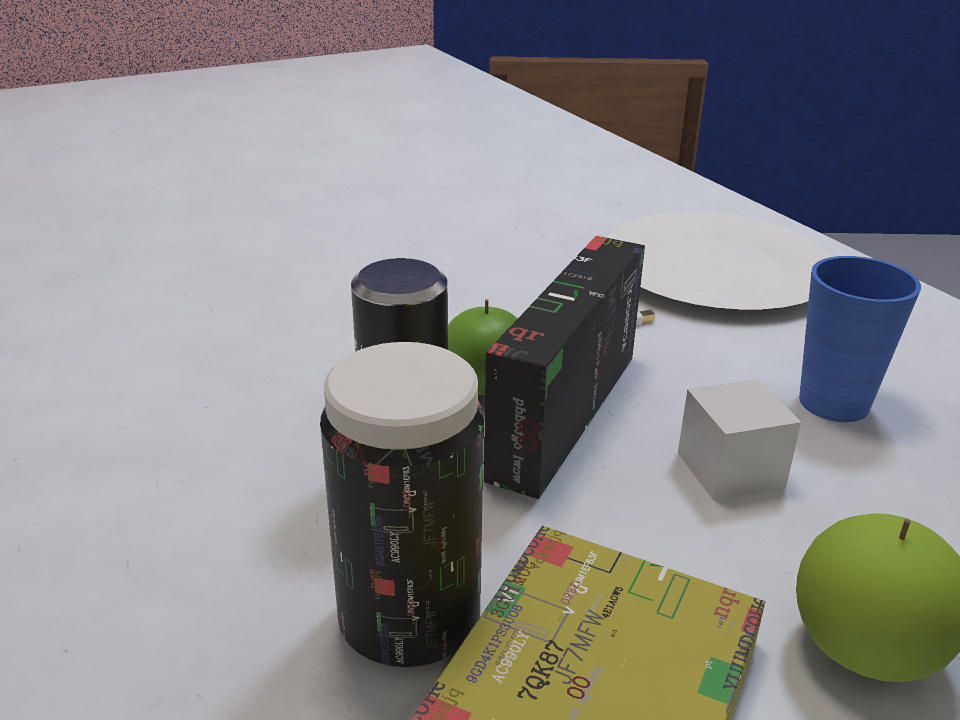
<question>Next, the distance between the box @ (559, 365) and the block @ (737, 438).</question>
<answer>112 mm.</answer>
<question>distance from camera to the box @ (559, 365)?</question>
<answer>531 mm.</answer>
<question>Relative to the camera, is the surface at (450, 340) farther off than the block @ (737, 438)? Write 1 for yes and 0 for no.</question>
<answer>1</answer>
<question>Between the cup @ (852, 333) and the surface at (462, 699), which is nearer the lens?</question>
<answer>The surface at (462, 699).</answer>
